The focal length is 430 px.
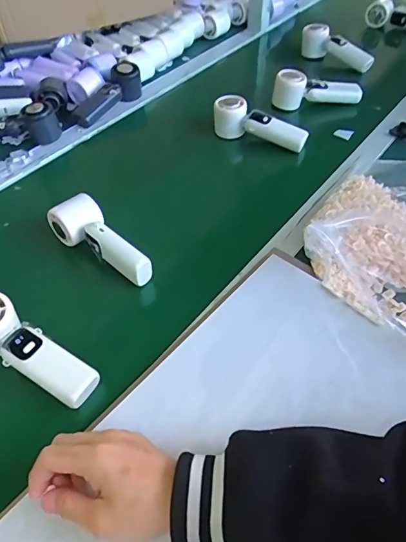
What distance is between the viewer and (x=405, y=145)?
72.2 centimetres

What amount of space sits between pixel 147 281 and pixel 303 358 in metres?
0.209

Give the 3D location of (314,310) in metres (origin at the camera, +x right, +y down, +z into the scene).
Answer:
(0.128, 0.045, 0.487)

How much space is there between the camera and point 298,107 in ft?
2.621

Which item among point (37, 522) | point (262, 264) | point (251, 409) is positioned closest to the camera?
point (37, 522)

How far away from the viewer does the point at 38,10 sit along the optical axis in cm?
84.9

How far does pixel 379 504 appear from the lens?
287 mm

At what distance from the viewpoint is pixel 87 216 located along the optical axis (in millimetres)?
569

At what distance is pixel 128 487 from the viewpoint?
0.319 m

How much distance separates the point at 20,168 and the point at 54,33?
37.6 centimetres

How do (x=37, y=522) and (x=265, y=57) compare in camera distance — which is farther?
(x=265, y=57)

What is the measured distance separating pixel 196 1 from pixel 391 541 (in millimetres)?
1142

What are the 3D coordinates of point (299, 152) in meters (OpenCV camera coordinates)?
(0.163, -0.200, 0.723)

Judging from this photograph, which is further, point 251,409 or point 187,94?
point 187,94

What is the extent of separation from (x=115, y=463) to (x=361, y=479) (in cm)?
18.1

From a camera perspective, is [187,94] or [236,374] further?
[187,94]

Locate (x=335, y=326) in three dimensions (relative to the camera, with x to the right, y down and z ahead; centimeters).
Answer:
(14.8, 6.2, 47.7)

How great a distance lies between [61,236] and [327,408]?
39.7 cm

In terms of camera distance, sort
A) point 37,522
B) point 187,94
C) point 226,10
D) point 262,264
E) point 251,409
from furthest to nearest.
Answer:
point 226,10
point 187,94
point 262,264
point 251,409
point 37,522

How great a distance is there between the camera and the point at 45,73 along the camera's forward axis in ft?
2.726

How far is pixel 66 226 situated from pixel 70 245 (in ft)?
0.099

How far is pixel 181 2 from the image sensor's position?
3.478 ft

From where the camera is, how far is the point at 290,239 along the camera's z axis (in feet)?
1.868
